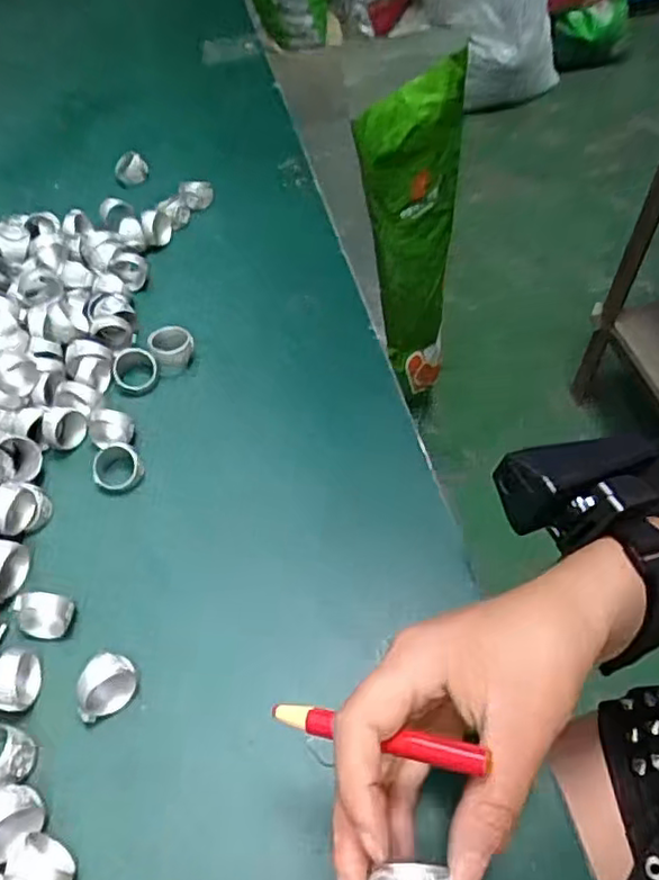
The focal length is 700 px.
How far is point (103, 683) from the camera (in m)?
0.297
